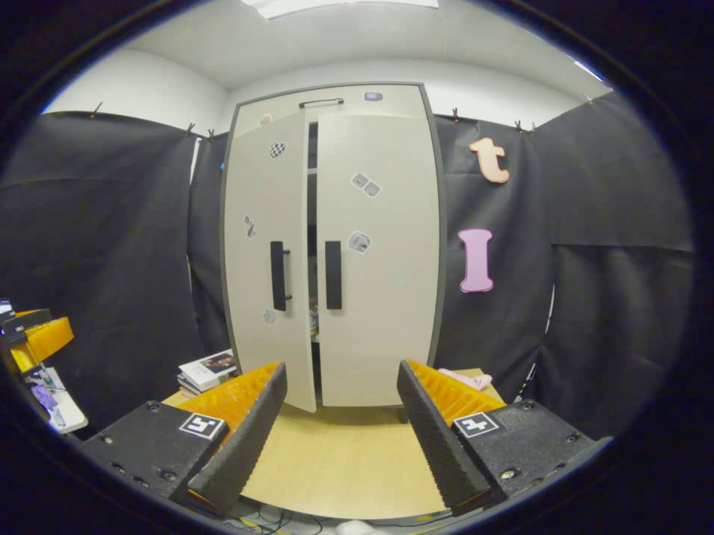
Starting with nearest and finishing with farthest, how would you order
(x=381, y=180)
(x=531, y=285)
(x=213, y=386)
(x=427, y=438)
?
(x=427, y=438) < (x=381, y=180) < (x=213, y=386) < (x=531, y=285)

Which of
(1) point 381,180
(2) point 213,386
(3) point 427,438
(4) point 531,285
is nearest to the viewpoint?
(3) point 427,438

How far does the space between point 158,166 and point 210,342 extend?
1061 mm

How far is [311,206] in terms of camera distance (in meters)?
0.442

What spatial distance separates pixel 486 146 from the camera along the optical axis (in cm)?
92.2

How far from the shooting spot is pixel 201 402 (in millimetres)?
78

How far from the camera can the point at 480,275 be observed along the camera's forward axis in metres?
0.972

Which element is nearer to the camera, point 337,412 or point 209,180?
point 337,412

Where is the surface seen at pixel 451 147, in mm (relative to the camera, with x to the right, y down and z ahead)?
(477, -667, 971)

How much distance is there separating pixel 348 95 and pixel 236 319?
704 millimetres

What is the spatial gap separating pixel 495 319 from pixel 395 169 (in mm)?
924

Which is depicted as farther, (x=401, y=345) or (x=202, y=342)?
(x=202, y=342)

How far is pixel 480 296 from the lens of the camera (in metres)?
0.977

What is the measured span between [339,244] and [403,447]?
0.597m

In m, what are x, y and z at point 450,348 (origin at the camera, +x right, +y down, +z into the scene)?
(0.445, 0.427, 1.003)

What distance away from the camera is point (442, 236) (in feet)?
1.532

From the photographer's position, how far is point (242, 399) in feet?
0.299

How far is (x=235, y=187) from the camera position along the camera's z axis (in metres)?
0.459

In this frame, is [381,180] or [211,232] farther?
[211,232]

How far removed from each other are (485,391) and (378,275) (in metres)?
0.748

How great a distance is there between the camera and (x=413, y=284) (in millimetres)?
467

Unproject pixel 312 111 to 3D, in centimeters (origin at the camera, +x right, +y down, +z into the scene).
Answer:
(-10.2, -45.5, 47.9)

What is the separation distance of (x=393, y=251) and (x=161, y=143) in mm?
1260
